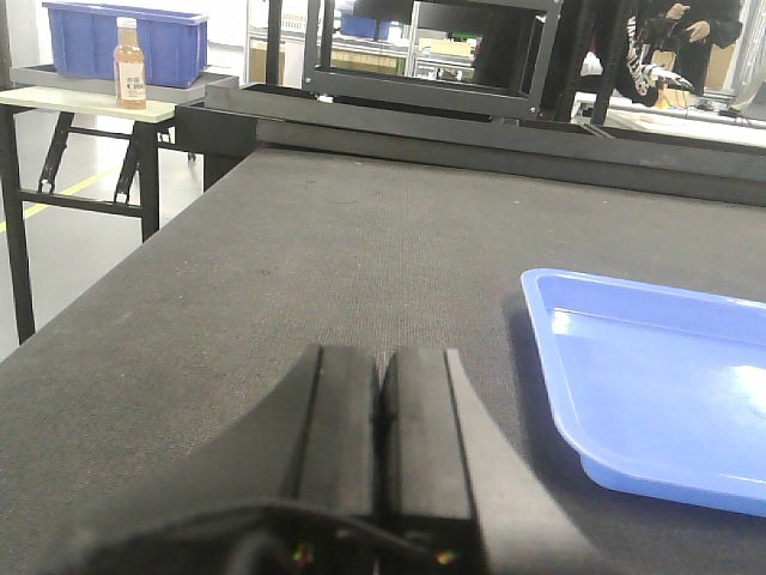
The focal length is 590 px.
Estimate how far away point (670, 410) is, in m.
0.396
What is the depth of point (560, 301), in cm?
51.7
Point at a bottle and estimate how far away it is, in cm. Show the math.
Location: (131, 66)
Edges: (115, 64), (143, 63)
Span in the image = sqrt((143 - 115)**2 + (64 - 63)**2) = 28 px
True span ~ 5.5 cm
Depth = focal length * true span / span in the image = 590 * 5.5 / 28 = 115.9 cm
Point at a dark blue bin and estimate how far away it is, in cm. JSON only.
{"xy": [172, 50], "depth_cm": 133.4}
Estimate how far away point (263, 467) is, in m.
0.073
